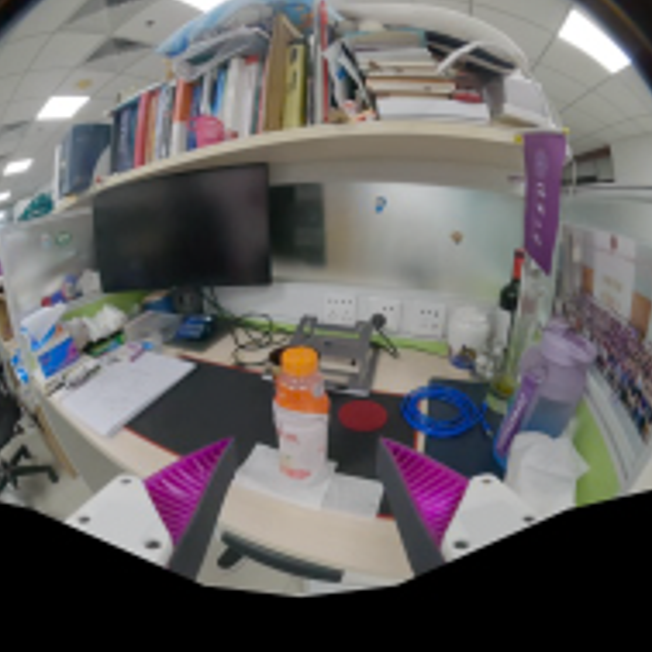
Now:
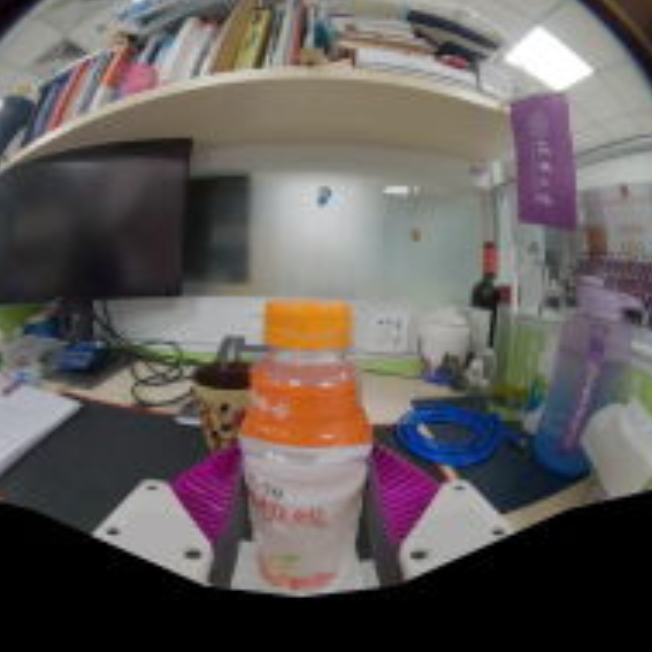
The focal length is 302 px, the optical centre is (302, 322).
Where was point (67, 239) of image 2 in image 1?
[176, 244]
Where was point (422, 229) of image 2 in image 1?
[463, 233]
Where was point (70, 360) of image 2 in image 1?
[185, 331]
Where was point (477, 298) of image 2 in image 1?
[504, 299]
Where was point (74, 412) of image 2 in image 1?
[191, 371]
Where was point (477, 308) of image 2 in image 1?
[502, 308]
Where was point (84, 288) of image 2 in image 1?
[195, 278]
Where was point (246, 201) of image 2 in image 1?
[318, 209]
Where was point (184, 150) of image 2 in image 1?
[262, 172]
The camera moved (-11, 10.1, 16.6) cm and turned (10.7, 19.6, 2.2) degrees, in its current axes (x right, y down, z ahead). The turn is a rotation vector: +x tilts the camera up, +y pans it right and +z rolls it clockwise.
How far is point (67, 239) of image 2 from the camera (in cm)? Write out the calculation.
In image 1: (176, 244)
Lens distortion: too large to triangulate
Depth by eye ≈ 45.0 cm
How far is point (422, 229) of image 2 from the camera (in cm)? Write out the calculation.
In image 1: (463, 233)
Lens distortion: too large to triangulate
Depth by eye ≈ 57.6 cm
